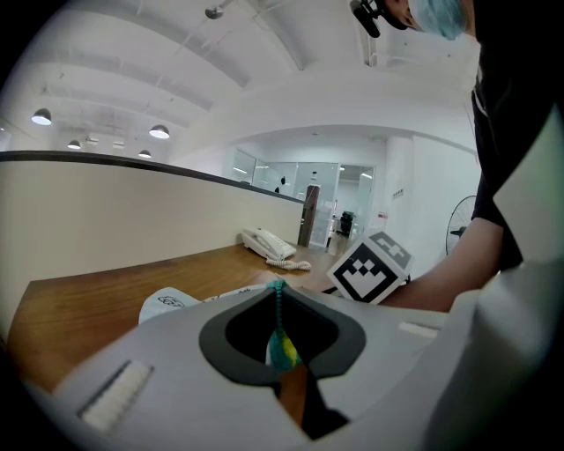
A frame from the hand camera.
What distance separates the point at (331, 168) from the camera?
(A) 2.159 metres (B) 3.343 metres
(B)
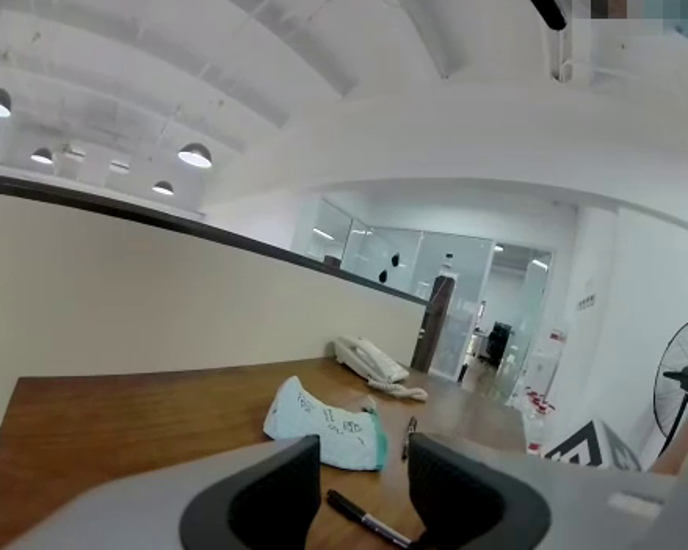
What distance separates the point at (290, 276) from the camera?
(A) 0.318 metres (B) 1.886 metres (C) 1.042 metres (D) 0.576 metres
(D)
